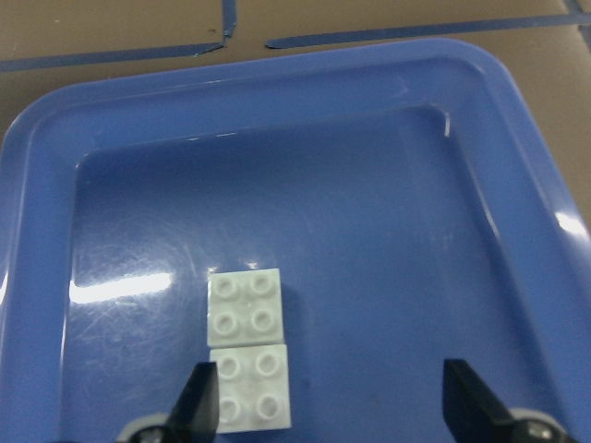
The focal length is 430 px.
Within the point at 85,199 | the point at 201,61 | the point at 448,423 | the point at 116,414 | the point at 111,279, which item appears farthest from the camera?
the point at 201,61

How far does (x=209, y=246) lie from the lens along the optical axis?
0.221 meters

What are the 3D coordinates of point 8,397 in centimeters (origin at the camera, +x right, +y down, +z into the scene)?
(-11.5, 7.0, 17.0)

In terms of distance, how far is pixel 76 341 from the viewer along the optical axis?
0.657ft

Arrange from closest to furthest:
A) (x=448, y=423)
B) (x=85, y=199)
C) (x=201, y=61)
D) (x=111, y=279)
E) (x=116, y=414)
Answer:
(x=448, y=423) → (x=116, y=414) → (x=111, y=279) → (x=85, y=199) → (x=201, y=61)

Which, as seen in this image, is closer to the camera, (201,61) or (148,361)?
(148,361)

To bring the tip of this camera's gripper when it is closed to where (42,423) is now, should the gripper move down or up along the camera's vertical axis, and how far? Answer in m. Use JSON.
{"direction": "down", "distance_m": 0.028}

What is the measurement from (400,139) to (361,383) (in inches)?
5.36

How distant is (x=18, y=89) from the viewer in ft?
0.894

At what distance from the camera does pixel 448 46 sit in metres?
0.240

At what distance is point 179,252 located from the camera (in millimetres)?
220

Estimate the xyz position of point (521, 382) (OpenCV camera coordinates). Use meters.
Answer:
(0.099, 0.071, 0.190)

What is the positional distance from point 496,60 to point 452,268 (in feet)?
0.383

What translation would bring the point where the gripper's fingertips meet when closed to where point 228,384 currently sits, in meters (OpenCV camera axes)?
(-0.040, 0.008, 0.014)

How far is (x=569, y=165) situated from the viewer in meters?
0.242

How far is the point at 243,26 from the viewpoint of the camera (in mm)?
295

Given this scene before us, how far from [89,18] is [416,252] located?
10.71 inches

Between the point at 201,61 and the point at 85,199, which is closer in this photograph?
the point at 85,199

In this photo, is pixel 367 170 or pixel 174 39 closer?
pixel 367 170

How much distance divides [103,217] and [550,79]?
11.03 inches

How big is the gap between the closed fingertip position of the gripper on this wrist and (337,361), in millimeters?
36

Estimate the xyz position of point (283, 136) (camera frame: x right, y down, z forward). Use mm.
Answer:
(-8, -50, 251)

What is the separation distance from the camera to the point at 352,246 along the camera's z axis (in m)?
0.220

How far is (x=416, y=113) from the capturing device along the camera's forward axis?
257 mm

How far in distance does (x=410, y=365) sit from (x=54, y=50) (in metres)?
0.294

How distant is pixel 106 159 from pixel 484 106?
21.2 centimetres

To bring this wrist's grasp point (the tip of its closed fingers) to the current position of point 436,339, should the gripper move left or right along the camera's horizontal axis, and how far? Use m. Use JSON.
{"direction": "right", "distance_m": 0.052}
